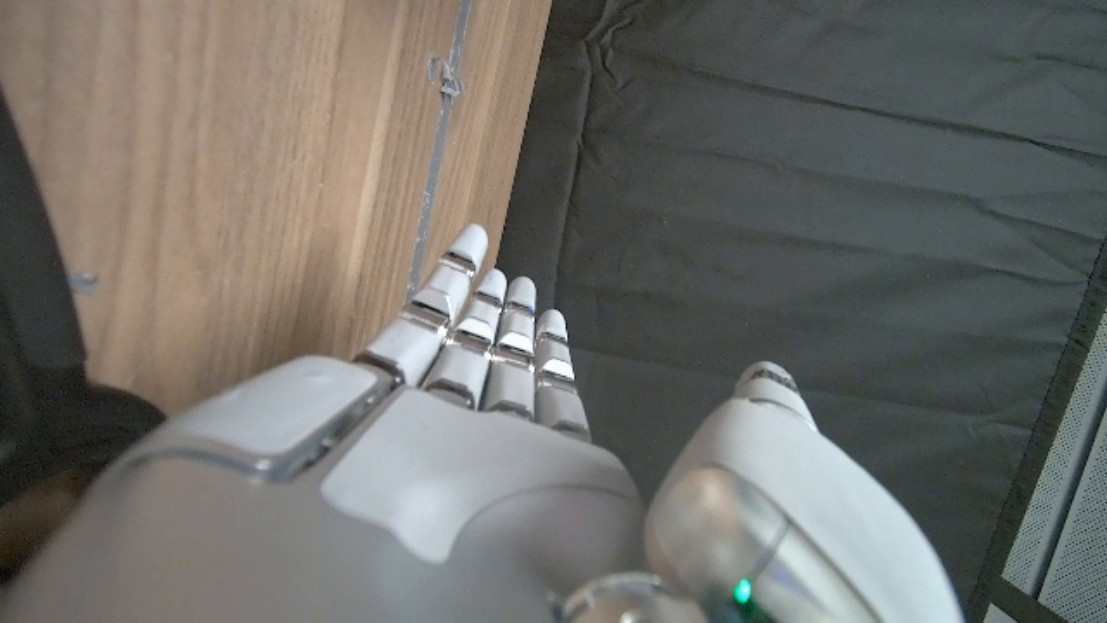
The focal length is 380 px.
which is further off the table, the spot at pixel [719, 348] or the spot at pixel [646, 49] The spot at pixel [719, 348].
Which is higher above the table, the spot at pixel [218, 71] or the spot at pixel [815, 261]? The spot at pixel [815, 261].
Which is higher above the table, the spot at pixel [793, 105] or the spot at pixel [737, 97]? The spot at pixel [793, 105].
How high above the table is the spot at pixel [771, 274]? 0.395 meters.
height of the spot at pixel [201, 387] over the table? 0.000 meters.
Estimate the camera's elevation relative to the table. 0.135 meters.
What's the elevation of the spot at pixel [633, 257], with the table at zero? 0.194 meters.
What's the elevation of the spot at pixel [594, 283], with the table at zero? 0.147 meters.
